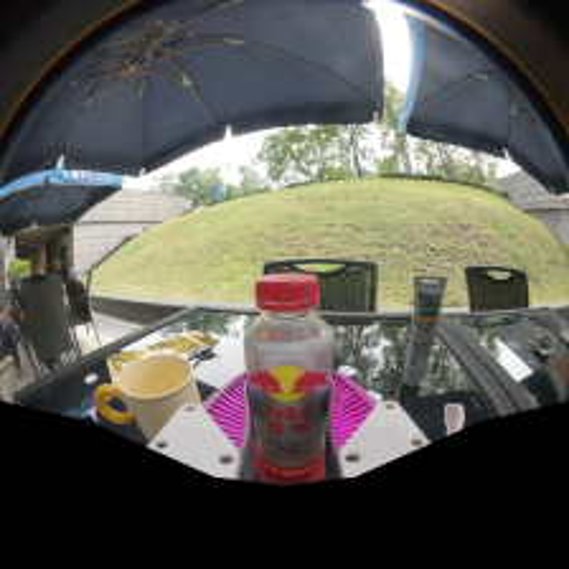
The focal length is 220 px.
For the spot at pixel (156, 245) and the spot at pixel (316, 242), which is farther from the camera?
The spot at pixel (156, 245) is farther.
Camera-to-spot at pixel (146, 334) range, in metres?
That's 0.51 m.
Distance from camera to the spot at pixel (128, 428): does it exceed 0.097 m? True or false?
True.
